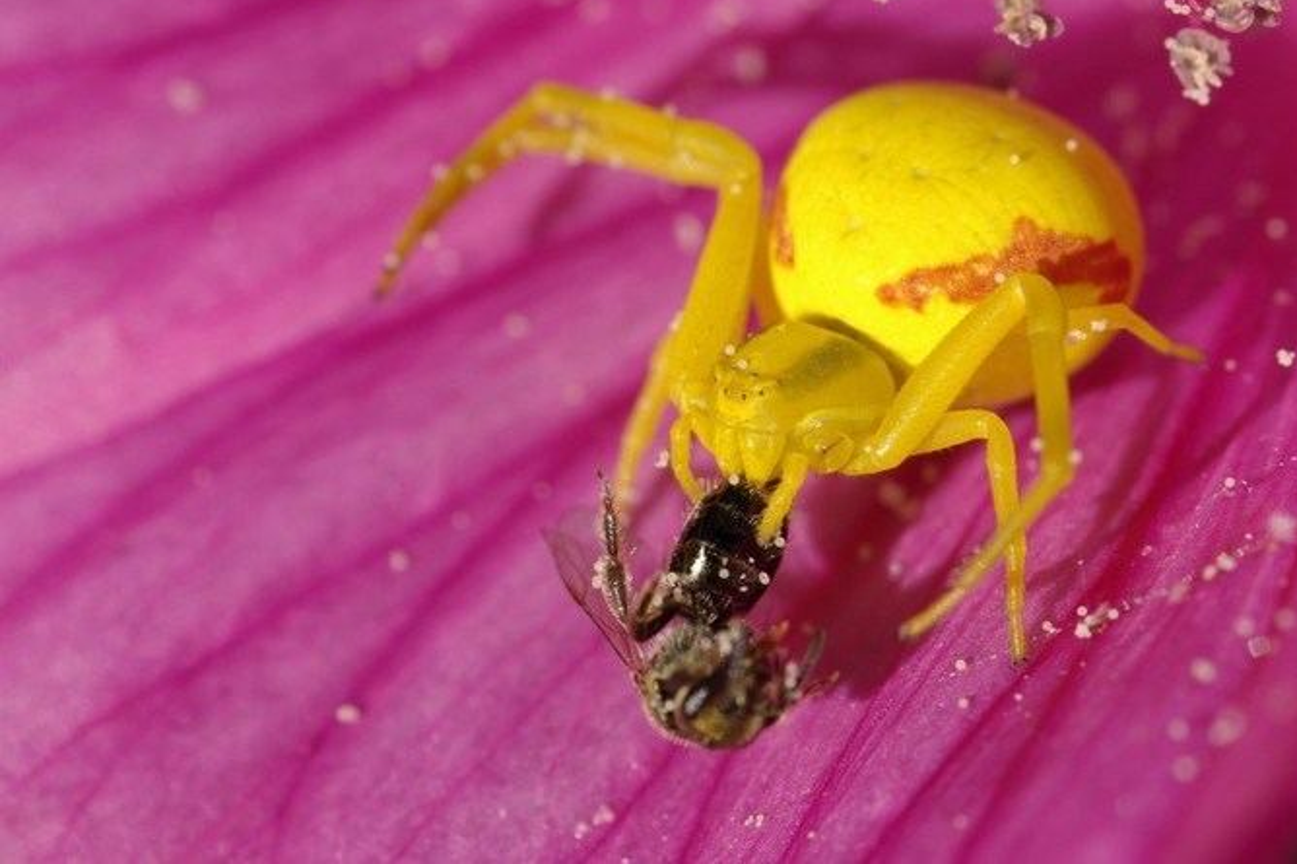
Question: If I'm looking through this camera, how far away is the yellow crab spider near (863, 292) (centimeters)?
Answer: 5.8 cm from the camera.

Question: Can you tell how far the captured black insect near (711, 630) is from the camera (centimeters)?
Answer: That's 5.6 cm.

